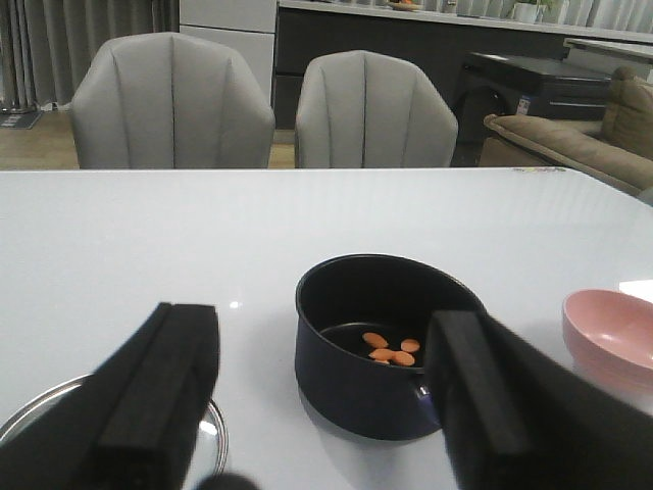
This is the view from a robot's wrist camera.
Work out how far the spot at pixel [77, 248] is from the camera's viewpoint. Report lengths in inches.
Approx. 24.7 in.
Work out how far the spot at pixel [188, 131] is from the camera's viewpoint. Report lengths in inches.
Approx. 51.9 in.
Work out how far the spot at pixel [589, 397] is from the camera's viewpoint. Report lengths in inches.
Approx. 2.9 in.
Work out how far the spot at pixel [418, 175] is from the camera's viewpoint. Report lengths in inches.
Approx. 39.6 in.
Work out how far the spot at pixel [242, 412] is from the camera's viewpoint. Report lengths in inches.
Approx. 16.6 in.
